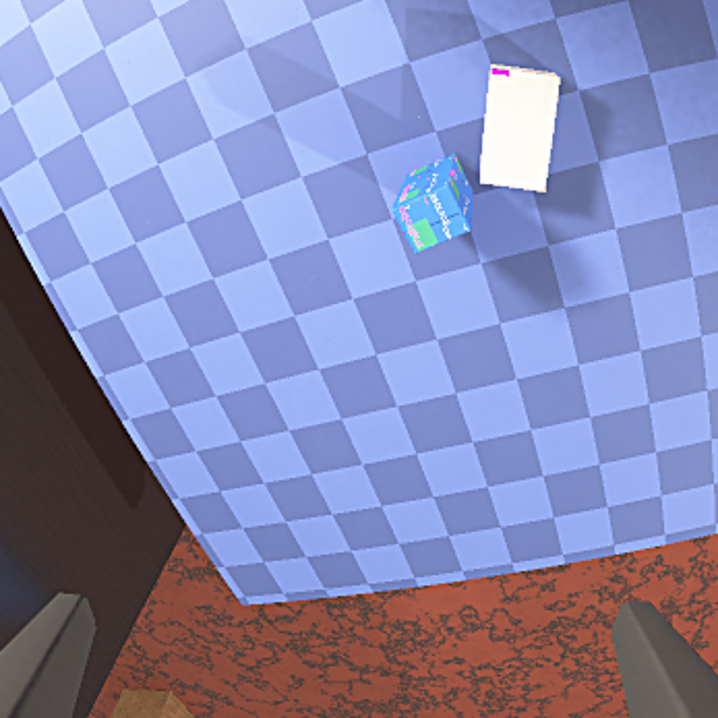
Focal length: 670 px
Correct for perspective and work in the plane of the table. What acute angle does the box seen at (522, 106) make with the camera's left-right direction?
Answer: 87°
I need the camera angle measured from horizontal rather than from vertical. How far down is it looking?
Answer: 59°
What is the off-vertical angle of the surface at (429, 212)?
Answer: 90°
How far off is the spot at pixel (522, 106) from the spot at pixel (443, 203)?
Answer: 7.4 centimeters
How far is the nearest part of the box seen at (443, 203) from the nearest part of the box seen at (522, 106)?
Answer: 0.9 centimeters
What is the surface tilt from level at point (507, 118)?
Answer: 0°
